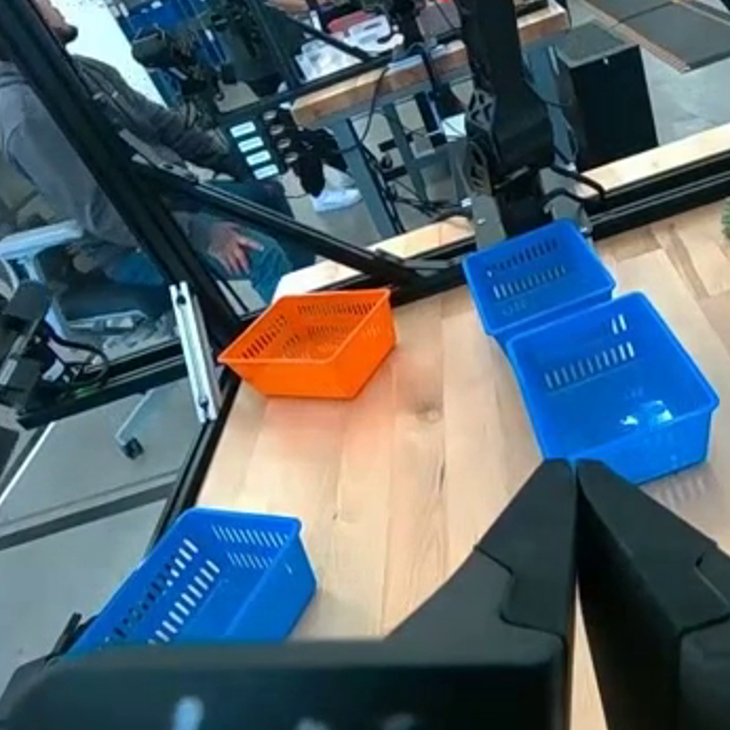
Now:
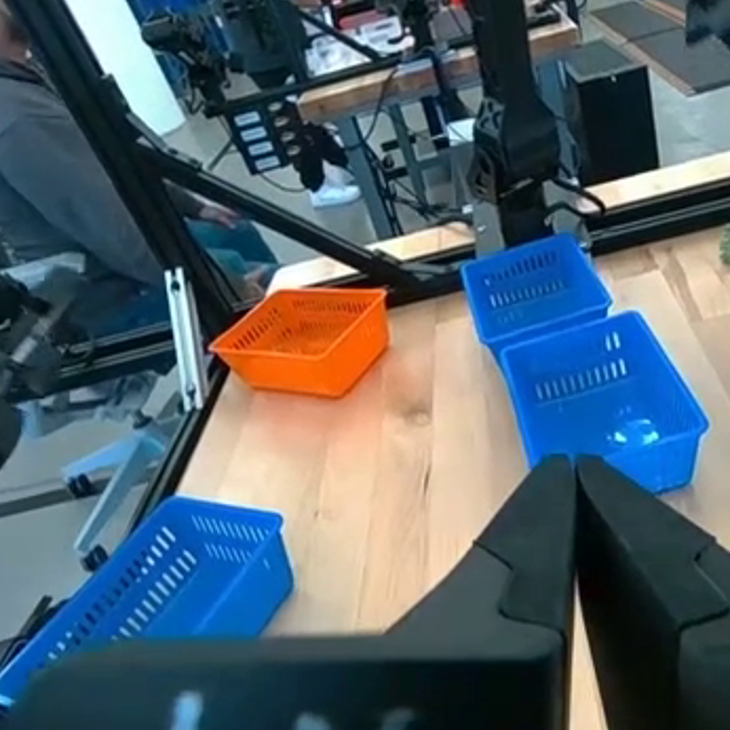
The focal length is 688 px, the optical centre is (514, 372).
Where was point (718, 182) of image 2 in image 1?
[716, 156]
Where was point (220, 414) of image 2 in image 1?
[234, 424]
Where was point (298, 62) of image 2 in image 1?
[289, 68]
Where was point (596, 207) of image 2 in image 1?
[594, 191]
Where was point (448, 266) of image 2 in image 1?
[450, 261]
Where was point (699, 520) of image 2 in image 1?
[712, 504]
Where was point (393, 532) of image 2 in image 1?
[412, 529]
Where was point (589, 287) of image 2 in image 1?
[592, 272]
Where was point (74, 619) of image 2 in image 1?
[104, 634]
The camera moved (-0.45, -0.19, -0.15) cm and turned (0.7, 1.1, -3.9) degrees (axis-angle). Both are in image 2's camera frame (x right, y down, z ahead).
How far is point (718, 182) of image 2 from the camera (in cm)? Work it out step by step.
In image 1: (716, 156)
Lens distortion: small
With the camera's turn undone = (716, 156) rotated by (-0.7, -1.1, 3.9) degrees = (715, 180)
Parallax in x = 715 - 718 = -3 px, too small to triangulate
Depth by eye ≈ 78.3 cm
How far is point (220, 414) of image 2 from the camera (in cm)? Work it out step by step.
In image 1: (234, 424)
Lens distortion: small
With the camera's turn undone = (234, 424) rotated by (-0.7, -1.1, 3.9) degrees = (215, 413)
Parallax in x = 215 - 220 = -5 px, too small to triangulate
Depth by eye ≈ 67.6 cm
